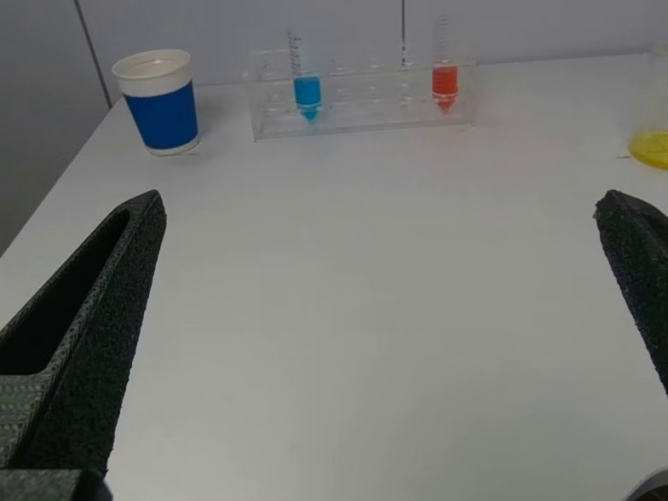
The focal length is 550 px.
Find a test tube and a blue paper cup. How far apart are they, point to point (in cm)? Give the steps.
Test tube: pixel (307, 82), depth ≈ 58.9 cm
Blue paper cup: pixel (144, 86), depth ≈ 54.4 cm
Difference across the image ≈ 16.0 cm
Depth difference = 58.9 − 54.4 = 4.5 cm
Total distance = √(difference across the image² + depth difference²) = √(16.0² + 4.5²) = 16.6 cm
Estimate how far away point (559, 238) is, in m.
0.43
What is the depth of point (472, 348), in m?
0.35
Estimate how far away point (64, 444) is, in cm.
7.5
